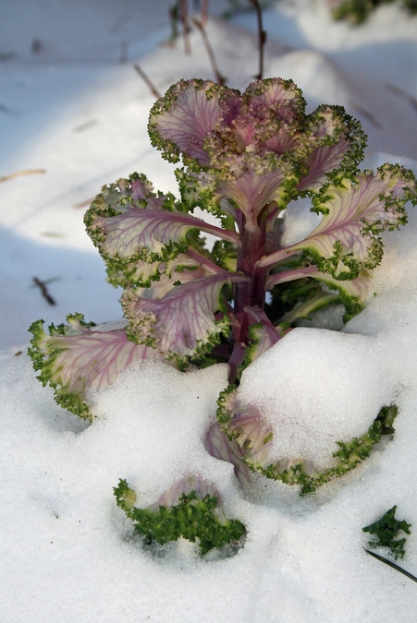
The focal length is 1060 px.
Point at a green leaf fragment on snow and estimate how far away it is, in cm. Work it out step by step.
Location: (182, 520)
Opposite edges: (117, 505), (245, 533)
Span in pixels = √((245 − 117)² + (533 − 505)²) = 131 px
Physical span ≈ 8.2 cm
Depth = focal length × physical span / span in pixels = 1060 × 8.2 / 131 = 66.4 cm
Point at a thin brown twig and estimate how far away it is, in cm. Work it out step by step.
Location: (209, 52)
Opposite edges: (195, 17), (222, 85)
Span in pixels = √((222 − 195)² + (85 − 17)²) = 73 px
Physical span ≈ 8.6 cm
Depth = focal length × physical span / span in pixels = 1060 × 8.6 / 73 = 124.9 cm
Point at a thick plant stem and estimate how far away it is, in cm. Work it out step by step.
Location: (255, 281)
Opposite edges: (241, 343), (262, 220)
Span in pixels = √((262 − 241)² + (343 − 220)²) = 125 px
Physical span ≈ 8.8 cm
Depth = focal length × physical span / span in pixels = 1060 × 8.8 / 125 = 74.6 cm
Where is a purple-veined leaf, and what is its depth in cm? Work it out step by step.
Location: (143, 232)
Opposite edges: (90, 232), (234, 232)
Span in pixels = 234 − 90 = 144 px
Physical span ≈ 9.6 cm
Depth = focal length × physical span / span in pixels = 1060 × 9.6 / 144 = 70.7 cm
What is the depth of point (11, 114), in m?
1.294
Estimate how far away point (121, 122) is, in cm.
128.0
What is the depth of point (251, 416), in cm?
69.8
